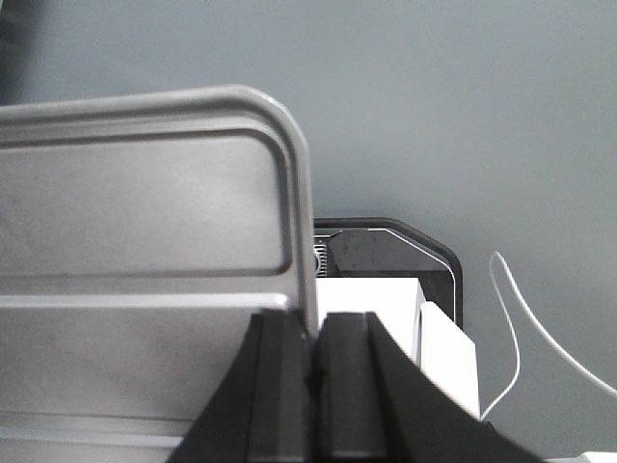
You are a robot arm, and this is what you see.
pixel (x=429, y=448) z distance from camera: 68 millimeters
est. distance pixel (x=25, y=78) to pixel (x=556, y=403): 2016 millimeters
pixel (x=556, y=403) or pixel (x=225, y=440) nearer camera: pixel (x=225, y=440)
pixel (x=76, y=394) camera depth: 141 millimeters
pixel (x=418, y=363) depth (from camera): 778 millimeters
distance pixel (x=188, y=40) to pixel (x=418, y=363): 1141 millimeters
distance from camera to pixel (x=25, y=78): 1737 millimeters
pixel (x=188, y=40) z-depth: 1437 millimeters
